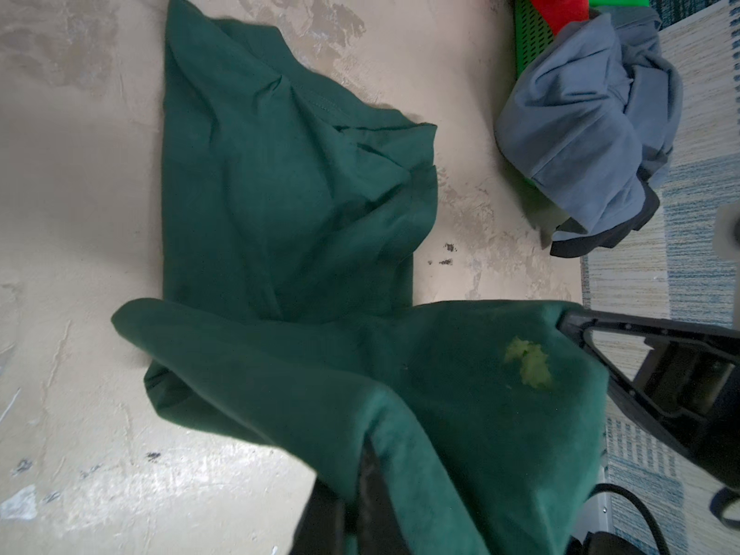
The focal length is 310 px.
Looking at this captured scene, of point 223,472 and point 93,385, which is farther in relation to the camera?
point 223,472

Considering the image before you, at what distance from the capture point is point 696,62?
19.84 inches

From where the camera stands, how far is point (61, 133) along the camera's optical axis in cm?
17.3

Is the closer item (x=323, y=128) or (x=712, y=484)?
(x=323, y=128)

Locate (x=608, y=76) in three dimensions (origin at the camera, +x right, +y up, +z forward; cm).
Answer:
(30.7, 24.4, 41.8)

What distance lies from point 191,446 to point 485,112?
0.477 meters

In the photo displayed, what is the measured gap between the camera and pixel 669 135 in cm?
49.6

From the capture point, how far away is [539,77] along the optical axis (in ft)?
1.180

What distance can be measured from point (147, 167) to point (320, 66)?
17.6cm

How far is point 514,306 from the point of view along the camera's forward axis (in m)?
0.213

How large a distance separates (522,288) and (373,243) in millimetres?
293

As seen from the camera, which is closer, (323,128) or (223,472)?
(223,472)

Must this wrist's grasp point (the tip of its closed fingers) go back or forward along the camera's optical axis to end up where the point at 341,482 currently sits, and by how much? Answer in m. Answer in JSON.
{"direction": "back", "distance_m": 0.019}

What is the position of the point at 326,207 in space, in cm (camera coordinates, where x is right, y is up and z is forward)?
(-4.0, 5.9, 27.5)

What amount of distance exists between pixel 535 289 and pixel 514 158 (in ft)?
0.628

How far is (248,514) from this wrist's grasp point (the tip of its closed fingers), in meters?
0.204

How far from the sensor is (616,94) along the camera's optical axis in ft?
1.525

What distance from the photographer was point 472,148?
40.7 cm

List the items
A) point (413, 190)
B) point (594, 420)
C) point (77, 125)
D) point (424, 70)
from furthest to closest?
point (424, 70), point (413, 190), point (77, 125), point (594, 420)

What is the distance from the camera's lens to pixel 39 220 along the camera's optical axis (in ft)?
0.546

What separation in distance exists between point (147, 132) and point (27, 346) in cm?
14.2

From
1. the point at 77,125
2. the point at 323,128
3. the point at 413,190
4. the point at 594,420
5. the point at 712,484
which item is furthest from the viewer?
the point at 712,484

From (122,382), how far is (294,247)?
14.4 cm

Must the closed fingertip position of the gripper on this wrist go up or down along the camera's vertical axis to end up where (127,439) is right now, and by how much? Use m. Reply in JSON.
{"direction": "down", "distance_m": 0.049}

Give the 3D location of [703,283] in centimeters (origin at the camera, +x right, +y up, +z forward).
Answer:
(50.7, -0.7, 51.3)

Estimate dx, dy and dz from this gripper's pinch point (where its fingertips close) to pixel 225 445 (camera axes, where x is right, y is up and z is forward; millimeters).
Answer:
(-100, -68, 131)

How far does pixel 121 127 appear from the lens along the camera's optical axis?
19.1cm
